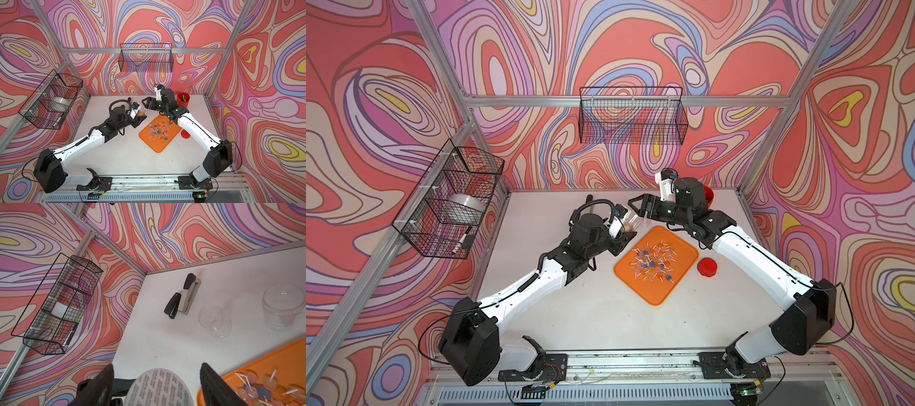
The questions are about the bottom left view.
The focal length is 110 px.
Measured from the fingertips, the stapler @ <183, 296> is 37.8 cm away.
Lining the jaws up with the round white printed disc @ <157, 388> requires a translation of 0.1 cm to the left and 0.4 cm down.
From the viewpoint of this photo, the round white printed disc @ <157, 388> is 8.6 cm away.
